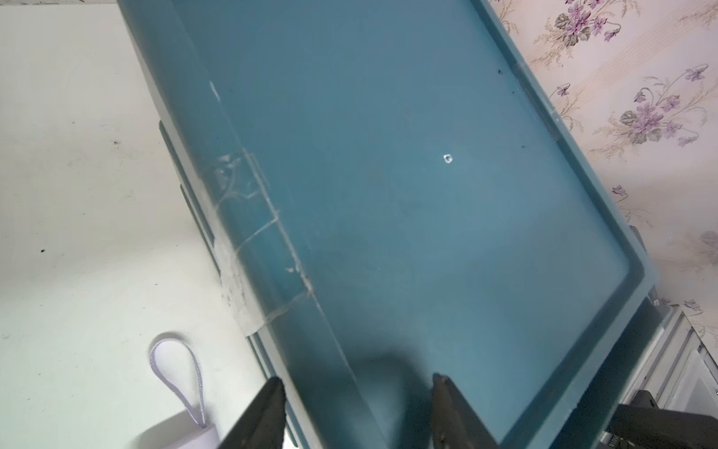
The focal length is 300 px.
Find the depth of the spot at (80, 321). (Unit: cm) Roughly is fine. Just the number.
24
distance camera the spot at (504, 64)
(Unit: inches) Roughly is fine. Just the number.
7
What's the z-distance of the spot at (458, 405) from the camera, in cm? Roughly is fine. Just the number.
8
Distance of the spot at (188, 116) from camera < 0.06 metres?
No
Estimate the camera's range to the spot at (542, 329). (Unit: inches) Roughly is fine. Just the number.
5
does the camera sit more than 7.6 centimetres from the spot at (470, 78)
Yes
